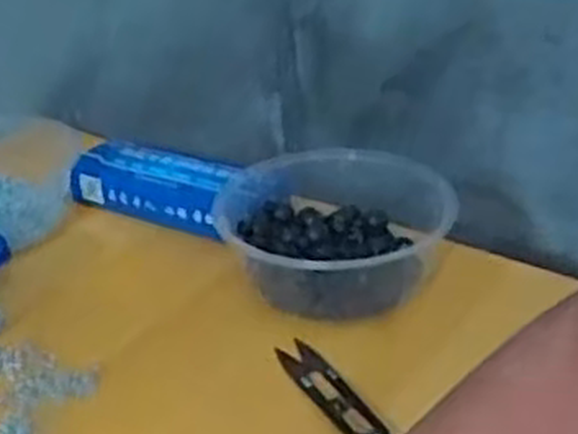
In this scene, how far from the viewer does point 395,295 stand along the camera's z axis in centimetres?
59.5

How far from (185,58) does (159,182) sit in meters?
0.328

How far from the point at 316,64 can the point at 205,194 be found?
49.3cm

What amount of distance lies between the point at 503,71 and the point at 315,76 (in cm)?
26.3

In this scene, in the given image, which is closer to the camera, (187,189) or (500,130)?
(187,189)

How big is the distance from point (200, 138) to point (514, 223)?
344mm

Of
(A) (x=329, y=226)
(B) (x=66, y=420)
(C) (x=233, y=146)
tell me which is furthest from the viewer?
(C) (x=233, y=146)

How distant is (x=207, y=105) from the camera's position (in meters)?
1.043

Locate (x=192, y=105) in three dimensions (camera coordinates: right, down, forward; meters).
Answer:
(-0.101, -0.116, 1.031)

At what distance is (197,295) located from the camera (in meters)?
0.613

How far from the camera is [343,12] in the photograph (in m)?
1.070

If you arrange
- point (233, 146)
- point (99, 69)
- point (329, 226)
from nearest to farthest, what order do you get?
point (329, 226)
point (99, 69)
point (233, 146)

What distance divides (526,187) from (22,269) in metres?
0.566

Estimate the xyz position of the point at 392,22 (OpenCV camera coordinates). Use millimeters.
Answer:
(113, -214, 1087)

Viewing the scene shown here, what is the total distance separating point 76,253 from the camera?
0.662 metres

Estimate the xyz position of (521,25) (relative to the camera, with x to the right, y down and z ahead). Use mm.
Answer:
(223, -184, 952)

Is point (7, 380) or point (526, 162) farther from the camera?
point (526, 162)

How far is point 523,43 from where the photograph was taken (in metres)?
0.938

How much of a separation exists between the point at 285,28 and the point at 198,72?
10.8 centimetres

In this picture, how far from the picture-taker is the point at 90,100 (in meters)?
0.956

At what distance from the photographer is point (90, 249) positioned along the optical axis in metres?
0.672

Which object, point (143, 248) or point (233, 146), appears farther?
point (233, 146)

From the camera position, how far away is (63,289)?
2.053 ft
